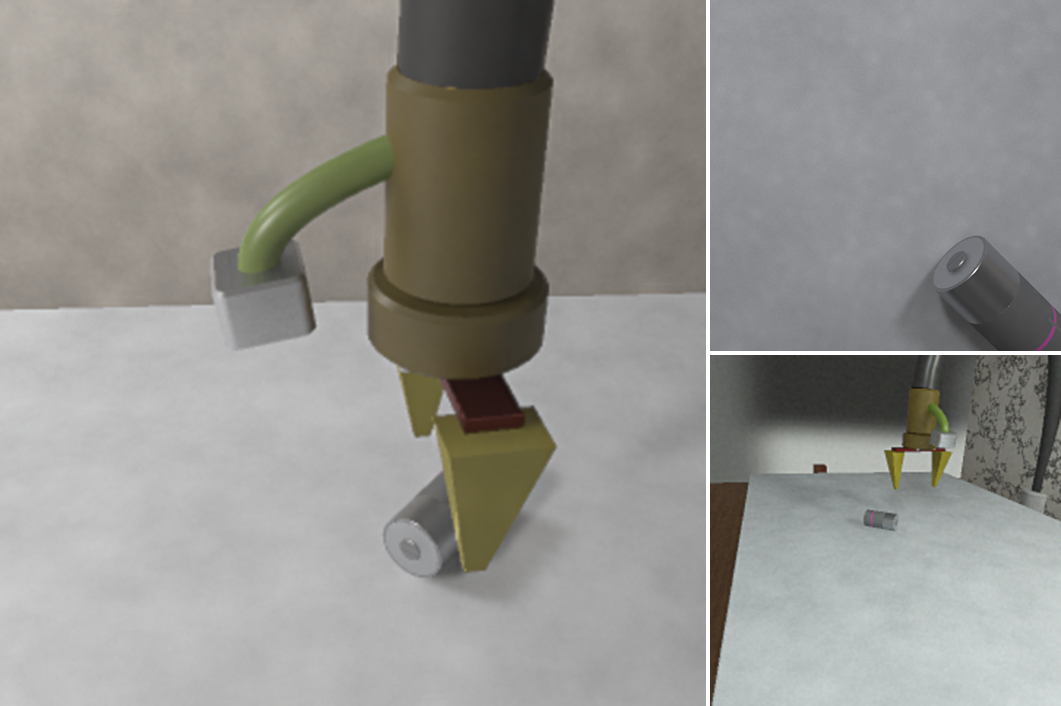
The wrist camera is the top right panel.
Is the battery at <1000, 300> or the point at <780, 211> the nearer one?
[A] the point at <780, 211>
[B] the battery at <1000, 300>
[B] the battery at <1000, 300>
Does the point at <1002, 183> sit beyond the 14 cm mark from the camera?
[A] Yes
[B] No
[A] Yes
